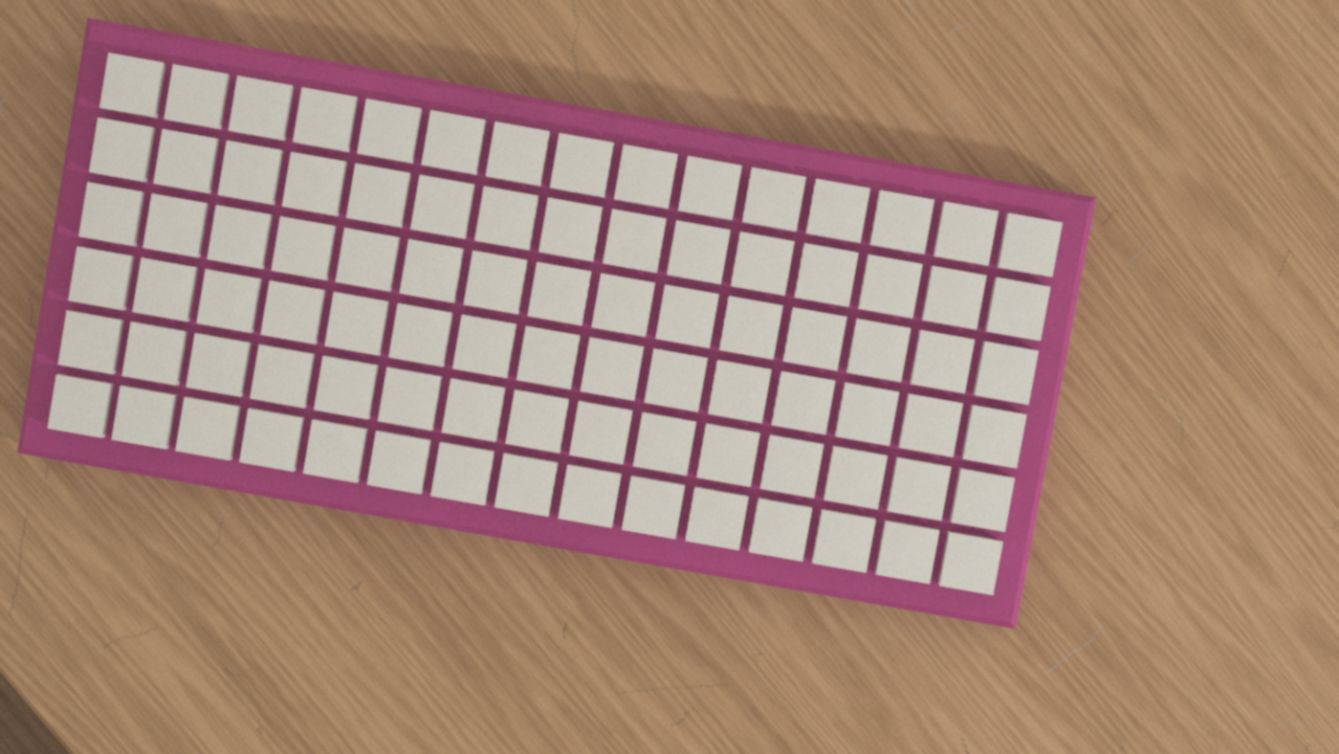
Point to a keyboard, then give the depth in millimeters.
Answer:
(553,323), 493 millimeters

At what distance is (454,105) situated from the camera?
0.491m

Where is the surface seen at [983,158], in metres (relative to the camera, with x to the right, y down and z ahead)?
(0.095, -0.066, 0.505)

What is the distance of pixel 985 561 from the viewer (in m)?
0.493

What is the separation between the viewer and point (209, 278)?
0.490 meters

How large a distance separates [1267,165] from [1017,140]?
0.249ft

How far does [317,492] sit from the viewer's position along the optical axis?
49.6 cm

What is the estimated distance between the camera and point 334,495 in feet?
1.626

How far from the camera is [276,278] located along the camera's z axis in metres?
0.493

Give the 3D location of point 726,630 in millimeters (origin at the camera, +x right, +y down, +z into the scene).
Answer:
(17, 77, 511)

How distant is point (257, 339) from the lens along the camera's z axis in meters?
0.494

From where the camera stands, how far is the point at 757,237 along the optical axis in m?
0.489

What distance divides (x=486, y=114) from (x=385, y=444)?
0.101 m

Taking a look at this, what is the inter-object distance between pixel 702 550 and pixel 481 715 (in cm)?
8.6

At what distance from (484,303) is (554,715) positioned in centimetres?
12.8
